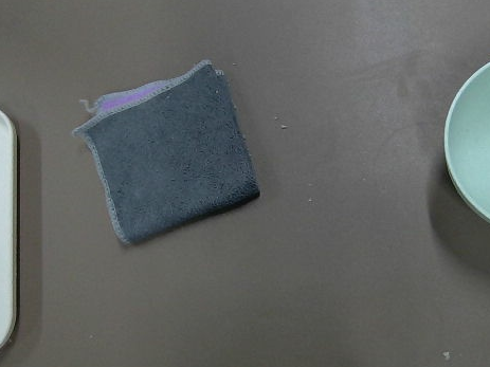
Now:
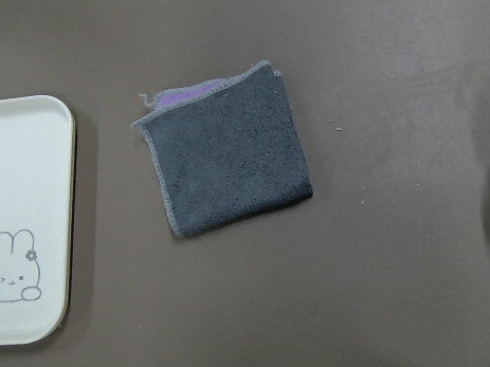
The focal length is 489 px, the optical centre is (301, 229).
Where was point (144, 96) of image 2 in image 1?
[85, 102]
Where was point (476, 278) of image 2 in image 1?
[425, 271]
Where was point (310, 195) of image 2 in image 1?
[257, 195]
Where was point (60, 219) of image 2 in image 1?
[5, 231]
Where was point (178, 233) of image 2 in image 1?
[124, 240]
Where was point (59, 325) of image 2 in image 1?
[9, 339]
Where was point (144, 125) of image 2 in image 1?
[86, 131]
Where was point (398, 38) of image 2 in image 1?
[340, 31]
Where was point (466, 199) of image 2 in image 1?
[412, 192]
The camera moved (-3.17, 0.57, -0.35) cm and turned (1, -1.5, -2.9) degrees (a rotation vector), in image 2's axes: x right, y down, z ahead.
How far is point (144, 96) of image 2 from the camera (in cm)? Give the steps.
Match in image 1: (85, 102)
Lens distortion: small
Without the rotation = (85, 102) rotated by (-1, 1.5, 2.9) degrees = (107, 102)
Parallax in x = 107 − 144 = -37 px
Pixels from centre = 107 − 301 = -194 px
Depth = (focal length × move right − pixels from centre × move ahead) / parallax = (489 × (-3.17) − (-194) × (-0.35)) / (-37) = (-1550.13 − 67.9) / (-37) = -1618.03 / (-37) = 43.7 cm
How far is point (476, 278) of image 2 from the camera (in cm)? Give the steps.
Match in image 1: (425, 271)
Lens distortion: small
Without the rotation = (425, 271) rotated by (-1, 1.5, 2.9) degrees = (436, 287)
Parallax in x = 436 − 476 = -40 px
Pixels from centre = 436 − 301 = 135 px
Depth = (focal length × move right − pixels from centre × move ahead) / parallax = (489 × (-3.17) − 135 × (-0.35)) / (-40) = (-1550.13 − (-47.25)) / (-40) = -1502.88 / (-40) = 37.6 cm
